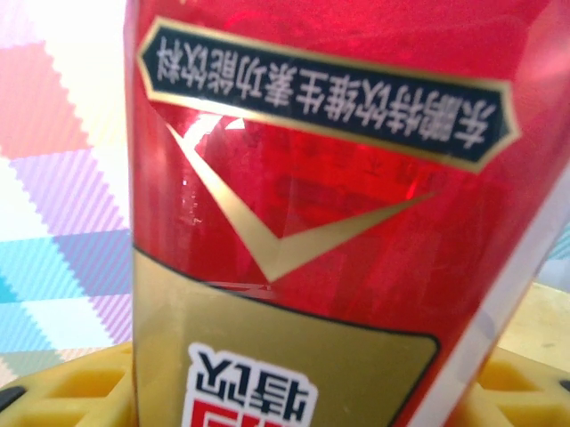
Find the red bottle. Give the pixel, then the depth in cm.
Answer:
(312, 178), 4.9 cm

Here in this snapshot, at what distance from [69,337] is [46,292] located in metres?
0.079

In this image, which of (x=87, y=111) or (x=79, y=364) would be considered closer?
(x=79, y=364)

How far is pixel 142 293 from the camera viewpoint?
60 millimetres

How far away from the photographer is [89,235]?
0.361 m

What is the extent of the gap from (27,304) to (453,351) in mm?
506

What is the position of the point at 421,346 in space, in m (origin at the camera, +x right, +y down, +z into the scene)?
(0.021, 0.020, 0.052)

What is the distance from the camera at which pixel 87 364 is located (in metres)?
0.070

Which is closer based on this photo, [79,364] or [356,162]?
[356,162]

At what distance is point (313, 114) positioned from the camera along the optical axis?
0.048 meters

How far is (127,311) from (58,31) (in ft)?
0.983

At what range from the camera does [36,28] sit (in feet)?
0.864

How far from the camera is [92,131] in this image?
30.3 centimetres

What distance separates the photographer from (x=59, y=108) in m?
0.294

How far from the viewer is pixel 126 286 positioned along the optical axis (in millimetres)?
397

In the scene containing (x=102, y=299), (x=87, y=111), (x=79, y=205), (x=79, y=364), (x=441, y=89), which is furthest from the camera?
(x=102, y=299)

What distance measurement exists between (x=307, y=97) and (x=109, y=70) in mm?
285

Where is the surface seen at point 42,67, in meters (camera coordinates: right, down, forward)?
(-0.191, -0.118, 0.277)
